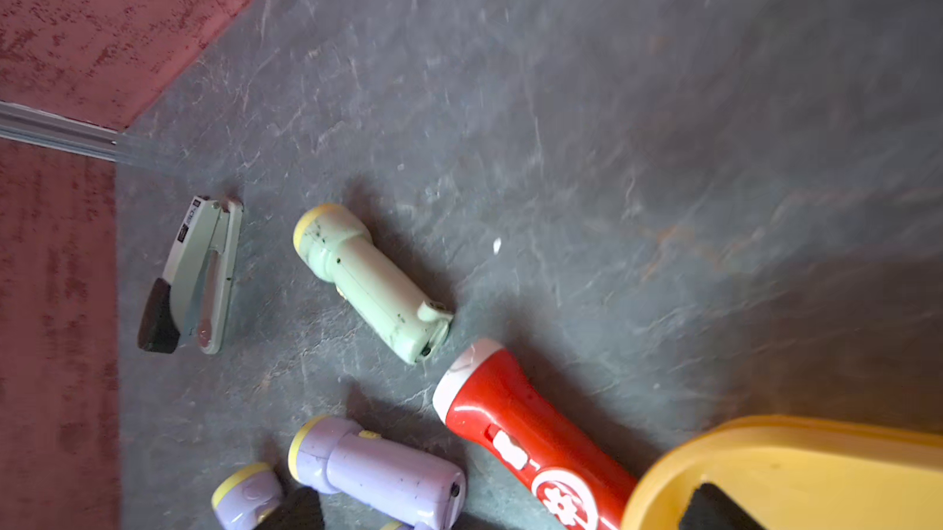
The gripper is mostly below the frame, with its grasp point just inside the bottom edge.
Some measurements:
how far ahead of the gripper tips is the red flashlight at 489,404 along its axis
Round it.
About 0.08 m.

Determine whether the gripper is lined up with the red flashlight at 489,404 to a tolerance of 0.03 m.
No.

